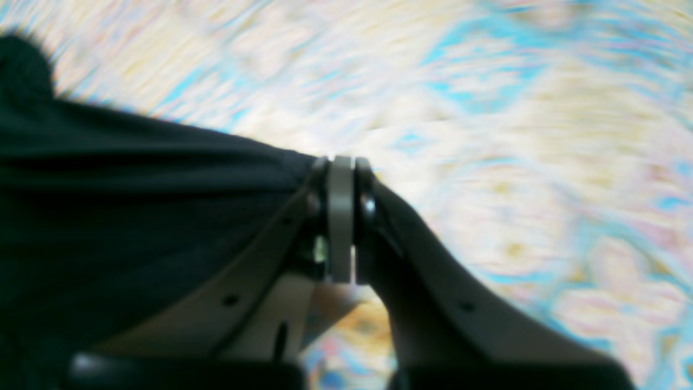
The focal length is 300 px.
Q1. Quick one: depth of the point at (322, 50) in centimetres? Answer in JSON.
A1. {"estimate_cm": 26.9}

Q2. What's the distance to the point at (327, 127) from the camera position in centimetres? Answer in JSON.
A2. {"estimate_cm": 24.7}

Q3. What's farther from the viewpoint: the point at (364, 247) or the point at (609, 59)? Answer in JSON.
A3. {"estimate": "point at (609, 59)"}

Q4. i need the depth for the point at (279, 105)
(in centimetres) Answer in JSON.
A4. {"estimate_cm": 26.0}

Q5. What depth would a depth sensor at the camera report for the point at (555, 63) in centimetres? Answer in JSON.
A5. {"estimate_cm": 23.1}

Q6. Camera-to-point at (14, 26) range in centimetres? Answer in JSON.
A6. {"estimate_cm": 34.7}

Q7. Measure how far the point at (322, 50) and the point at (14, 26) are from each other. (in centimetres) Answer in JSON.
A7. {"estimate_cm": 39.2}

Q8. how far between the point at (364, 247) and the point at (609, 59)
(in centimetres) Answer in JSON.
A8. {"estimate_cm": 26.6}

